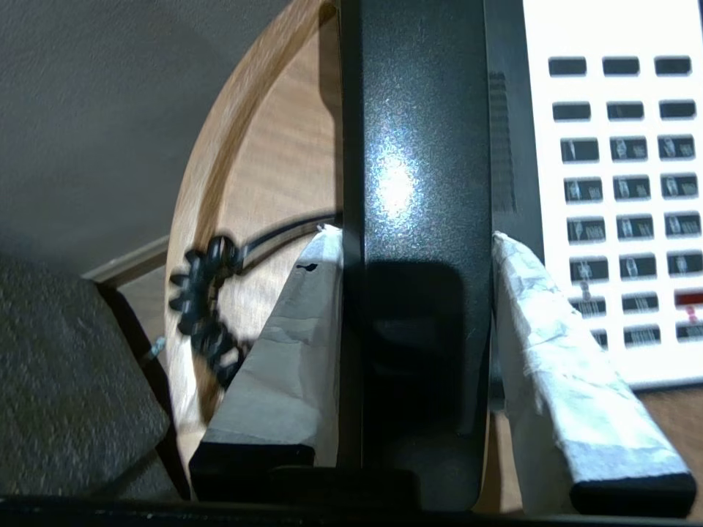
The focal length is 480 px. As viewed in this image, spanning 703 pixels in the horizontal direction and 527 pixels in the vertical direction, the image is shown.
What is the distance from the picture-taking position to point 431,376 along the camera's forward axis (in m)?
0.095

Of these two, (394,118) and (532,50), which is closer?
(394,118)

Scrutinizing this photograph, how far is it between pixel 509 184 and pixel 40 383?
0.428 meters

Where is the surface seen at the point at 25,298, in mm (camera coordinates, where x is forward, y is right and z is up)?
(477, -319, -35)

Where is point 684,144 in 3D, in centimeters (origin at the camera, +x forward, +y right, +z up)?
(18.9, 13.8, 4.9)

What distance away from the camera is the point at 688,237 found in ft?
0.616

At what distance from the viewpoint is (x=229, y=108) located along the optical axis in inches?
8.50

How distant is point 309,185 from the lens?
0.712ft

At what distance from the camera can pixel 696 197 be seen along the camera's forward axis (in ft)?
0.619

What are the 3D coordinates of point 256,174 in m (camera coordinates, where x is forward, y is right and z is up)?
(0.215, -0.042, 0.039)

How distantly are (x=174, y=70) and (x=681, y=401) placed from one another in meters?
0.416

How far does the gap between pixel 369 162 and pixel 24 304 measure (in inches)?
19.45

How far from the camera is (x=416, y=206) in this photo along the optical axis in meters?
0.093

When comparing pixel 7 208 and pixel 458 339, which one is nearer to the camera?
pixel 458 339

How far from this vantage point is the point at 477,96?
94 mm

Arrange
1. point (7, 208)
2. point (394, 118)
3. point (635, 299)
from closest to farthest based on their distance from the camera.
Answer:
point (394, 118)
point (635, 299)
point (7, 208)

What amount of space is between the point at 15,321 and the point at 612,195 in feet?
1.575

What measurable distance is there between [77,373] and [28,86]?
0.955ft

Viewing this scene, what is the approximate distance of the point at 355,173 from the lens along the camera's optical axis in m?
0.094

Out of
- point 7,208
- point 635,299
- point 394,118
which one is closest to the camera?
point 394,118

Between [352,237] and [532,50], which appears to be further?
[532,50]

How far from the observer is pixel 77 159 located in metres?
0.434

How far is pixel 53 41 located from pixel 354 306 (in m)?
0.321
